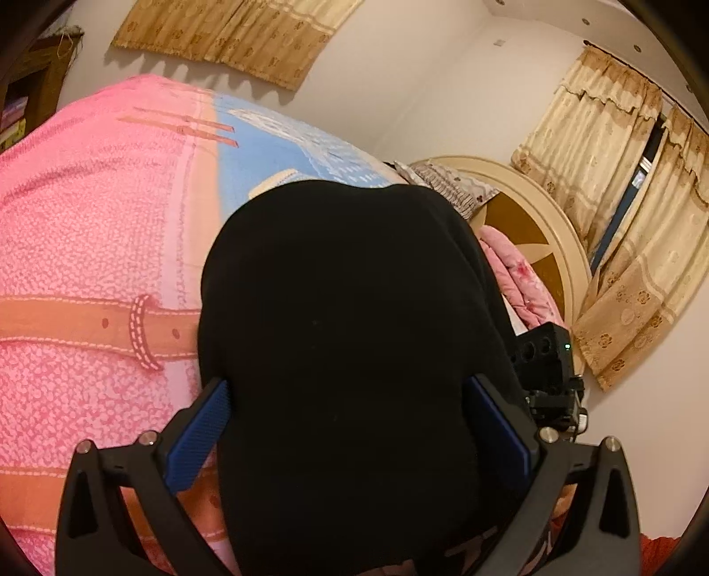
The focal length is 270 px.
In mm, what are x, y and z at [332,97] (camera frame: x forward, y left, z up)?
(1615, 107, 1532)

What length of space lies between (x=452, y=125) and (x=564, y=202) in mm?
991

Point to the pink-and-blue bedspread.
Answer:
[111,231]

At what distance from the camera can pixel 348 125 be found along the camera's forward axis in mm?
1864

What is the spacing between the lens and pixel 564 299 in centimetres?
101.0

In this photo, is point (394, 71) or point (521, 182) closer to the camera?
point (521, 182)

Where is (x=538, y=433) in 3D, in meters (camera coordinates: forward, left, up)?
(0.066, -0.064, -0.044)

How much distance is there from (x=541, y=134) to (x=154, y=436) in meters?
1.863

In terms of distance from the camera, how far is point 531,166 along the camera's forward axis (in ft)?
3.755

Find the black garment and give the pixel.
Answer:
(346, 337)

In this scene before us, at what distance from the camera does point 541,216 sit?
1124 mm

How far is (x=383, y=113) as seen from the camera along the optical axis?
1870 mm

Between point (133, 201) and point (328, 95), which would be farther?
point (328, 95)

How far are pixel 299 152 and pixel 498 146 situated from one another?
138.8cm

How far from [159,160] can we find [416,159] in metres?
1.898

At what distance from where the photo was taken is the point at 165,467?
58mm

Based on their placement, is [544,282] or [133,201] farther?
[544,282]

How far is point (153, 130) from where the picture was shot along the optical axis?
12.25 inches

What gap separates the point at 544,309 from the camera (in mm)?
868
